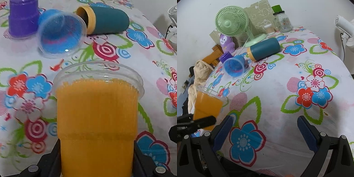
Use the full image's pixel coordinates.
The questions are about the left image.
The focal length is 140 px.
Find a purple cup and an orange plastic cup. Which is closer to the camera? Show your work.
Purple cup: pixel (23, 14), depth ≈ 17.7 cm
Orange plastic cup: pixel (97, 128), depth ≈ 8.0 cm
Compare the depths: 8.0 < 17.7
Answer: orange plastic cup
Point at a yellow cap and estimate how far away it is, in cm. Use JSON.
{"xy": [92, 20], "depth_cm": 22.1}
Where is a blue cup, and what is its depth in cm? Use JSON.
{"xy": [60, 33], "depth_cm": 22.7}
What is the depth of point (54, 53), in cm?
21.4
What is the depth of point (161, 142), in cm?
18.4
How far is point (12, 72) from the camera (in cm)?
18.0
